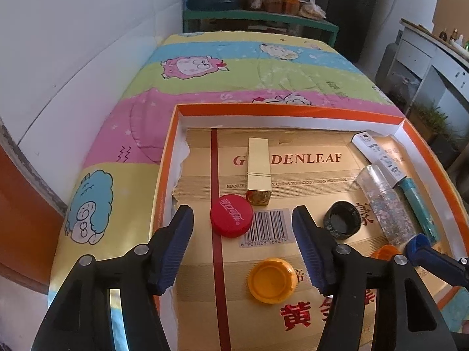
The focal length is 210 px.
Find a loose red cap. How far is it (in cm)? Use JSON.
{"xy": [231, 220], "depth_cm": 13.1}
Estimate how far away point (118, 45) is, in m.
0.239
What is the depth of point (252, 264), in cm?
12.2
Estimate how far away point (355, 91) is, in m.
0.328
